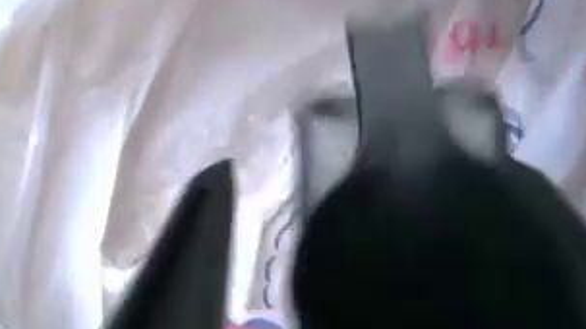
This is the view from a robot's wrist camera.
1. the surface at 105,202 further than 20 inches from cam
no
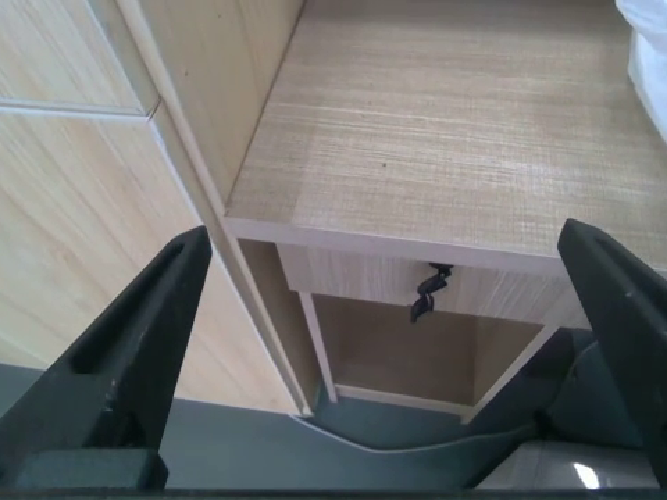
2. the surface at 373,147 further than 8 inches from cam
yes
